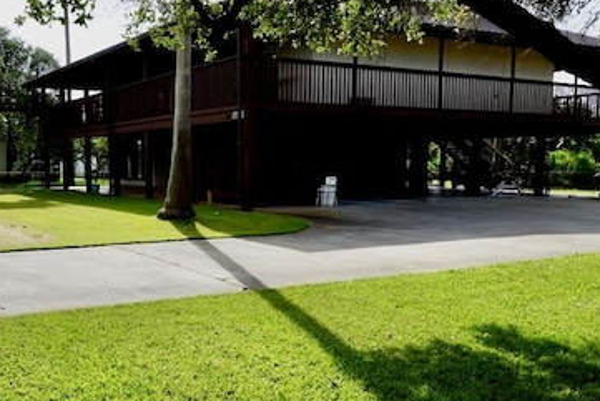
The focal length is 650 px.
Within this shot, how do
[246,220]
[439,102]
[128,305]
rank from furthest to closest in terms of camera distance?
[439,102] → [246,220] → [128,305]

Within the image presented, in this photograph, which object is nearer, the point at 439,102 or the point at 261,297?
the point at 261,297

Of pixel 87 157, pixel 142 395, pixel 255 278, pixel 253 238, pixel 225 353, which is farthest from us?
pixel 87 157

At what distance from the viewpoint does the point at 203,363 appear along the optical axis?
4503mm

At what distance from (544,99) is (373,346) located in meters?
18.7

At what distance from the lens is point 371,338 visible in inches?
206

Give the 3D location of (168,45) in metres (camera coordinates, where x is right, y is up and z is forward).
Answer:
(-1.81, 2.11, 9.04)

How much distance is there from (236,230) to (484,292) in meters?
5.99

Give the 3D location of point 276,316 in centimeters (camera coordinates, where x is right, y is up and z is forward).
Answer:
(-21, -105, 583)

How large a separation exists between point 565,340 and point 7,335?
4.47m

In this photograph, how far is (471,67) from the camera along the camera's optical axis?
22.8 metres

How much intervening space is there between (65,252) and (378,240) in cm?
505

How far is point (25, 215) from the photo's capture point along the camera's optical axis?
15737mm

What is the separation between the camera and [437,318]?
5945 millimetres

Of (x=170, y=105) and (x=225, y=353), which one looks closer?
(x=225, y=353)

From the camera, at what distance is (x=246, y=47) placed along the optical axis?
15.7m

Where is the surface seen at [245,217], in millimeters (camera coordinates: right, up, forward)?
(-1234, -379, 14509)

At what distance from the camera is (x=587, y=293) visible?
23.1 ft

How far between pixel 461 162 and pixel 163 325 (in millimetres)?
22014

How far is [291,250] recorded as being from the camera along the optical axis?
9889 mm

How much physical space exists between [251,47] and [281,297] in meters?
10.2

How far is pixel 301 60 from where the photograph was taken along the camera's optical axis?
16.3 m

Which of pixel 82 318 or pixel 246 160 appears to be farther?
pixel 246 160
